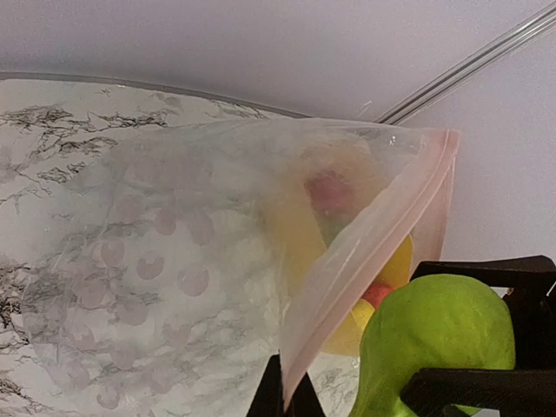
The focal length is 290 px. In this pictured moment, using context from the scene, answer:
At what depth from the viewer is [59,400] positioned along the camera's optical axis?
0.657 feet

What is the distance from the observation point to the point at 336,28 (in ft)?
1.36

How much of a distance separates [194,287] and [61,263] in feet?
0.54

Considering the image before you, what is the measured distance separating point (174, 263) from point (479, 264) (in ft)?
1.06

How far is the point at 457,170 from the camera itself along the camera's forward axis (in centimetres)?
60.2

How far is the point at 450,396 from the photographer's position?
6.7 centimetres

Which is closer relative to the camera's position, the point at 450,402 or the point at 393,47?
the point at 450,402

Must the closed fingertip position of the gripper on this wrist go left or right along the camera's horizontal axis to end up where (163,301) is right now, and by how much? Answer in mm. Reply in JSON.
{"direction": "left", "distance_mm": 143}

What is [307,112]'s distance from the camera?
2.063ft

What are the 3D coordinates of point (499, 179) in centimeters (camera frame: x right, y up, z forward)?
(47.5, 7.7, 52.0)

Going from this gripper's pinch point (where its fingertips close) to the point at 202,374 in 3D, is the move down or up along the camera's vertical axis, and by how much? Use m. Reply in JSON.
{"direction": "down", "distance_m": 0.140}

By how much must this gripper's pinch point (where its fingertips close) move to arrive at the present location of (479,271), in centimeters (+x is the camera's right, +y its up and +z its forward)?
(9.2, 2.6, 2.3)

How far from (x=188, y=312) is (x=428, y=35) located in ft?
2.06

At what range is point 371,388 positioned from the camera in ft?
0.29

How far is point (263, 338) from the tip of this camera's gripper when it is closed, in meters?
0.31

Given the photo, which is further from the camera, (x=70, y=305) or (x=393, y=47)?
(x=393, y=47)

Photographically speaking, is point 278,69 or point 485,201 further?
point 485,201

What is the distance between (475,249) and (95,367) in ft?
2.37

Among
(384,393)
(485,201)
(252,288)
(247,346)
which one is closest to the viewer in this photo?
(384,393)

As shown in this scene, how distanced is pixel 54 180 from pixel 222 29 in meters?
0.31

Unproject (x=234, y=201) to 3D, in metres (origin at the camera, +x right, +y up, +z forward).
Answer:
(-0.073, 0.018, 0.429)

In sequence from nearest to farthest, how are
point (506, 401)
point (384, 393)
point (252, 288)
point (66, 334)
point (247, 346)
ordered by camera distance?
point (506, 401)
point (384, 393)
point (66, 334)
point (247, 346)
point (252, 288)

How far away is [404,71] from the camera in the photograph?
55.3 centimetres

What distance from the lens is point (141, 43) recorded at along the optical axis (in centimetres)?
34.6

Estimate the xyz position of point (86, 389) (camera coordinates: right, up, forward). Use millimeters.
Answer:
(-209, -185, 224)

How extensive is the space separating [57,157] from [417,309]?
1.308ft

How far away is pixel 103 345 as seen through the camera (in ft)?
0.84
